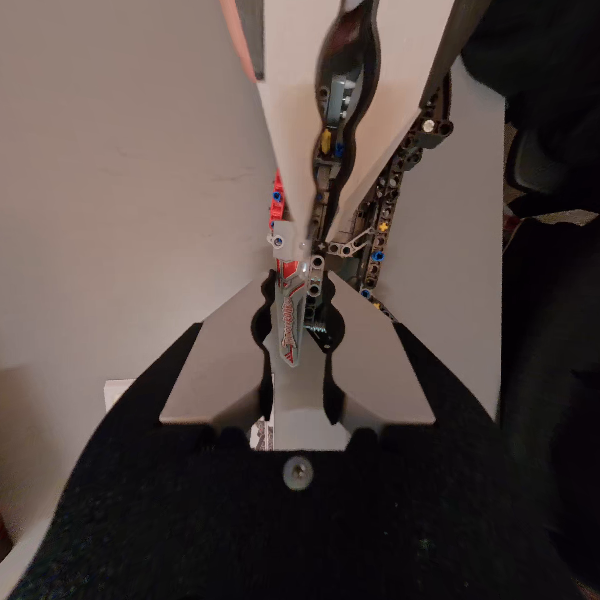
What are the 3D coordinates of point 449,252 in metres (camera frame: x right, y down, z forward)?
(0.126, -0.040, 0.212)

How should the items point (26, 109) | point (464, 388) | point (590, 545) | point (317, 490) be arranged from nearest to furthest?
point (317, 490) → point (464, 388) → point (26, 109) → point (590, 545)

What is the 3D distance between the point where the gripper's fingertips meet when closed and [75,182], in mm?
163

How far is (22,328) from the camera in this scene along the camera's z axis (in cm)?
17.6

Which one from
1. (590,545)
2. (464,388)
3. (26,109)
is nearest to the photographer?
(464,388)

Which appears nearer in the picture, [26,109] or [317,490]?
[317,490]

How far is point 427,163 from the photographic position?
0.197 m

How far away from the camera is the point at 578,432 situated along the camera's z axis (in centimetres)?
19.9

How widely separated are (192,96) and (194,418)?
0.201 metres

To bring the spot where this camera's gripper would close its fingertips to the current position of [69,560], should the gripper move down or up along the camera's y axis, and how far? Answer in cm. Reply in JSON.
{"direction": "down", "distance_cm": 5.7}

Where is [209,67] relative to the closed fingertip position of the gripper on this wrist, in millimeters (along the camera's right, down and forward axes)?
(-60, -139, 14)

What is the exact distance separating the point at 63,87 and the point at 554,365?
412 mm

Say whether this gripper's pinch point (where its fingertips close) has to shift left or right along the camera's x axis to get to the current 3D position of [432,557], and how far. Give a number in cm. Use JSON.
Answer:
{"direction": "right", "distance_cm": 2.1}

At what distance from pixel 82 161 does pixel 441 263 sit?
0.274m

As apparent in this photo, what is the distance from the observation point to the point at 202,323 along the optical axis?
3.74 inches

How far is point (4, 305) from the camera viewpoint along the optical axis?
0.567 feet

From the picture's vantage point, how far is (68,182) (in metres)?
0.167

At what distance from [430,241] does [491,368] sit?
13.7 cm

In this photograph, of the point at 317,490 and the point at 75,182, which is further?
the point at 75,182

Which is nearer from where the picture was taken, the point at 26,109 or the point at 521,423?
the point at 26,109

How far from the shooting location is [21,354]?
17.9cm

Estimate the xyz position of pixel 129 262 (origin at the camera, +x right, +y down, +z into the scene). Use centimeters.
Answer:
(-12.1, -2.6, 18.0)

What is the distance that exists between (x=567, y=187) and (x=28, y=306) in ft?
1.571

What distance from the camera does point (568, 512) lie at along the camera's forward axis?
203 mm

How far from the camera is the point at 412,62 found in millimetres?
89

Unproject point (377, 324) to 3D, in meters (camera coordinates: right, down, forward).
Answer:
(0.029, 0.009, 0.095)

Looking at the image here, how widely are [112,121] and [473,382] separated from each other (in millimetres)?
352
